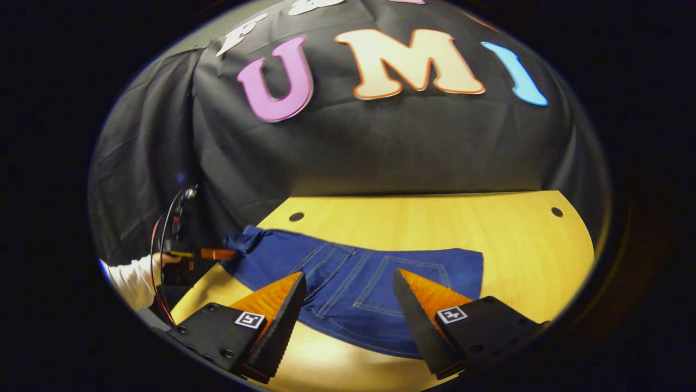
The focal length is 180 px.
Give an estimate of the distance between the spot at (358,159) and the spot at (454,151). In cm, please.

around 29.1 centimeters

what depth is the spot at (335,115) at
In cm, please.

around 43.3 centimeters

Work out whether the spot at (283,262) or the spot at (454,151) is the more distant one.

the spot at (454,151)

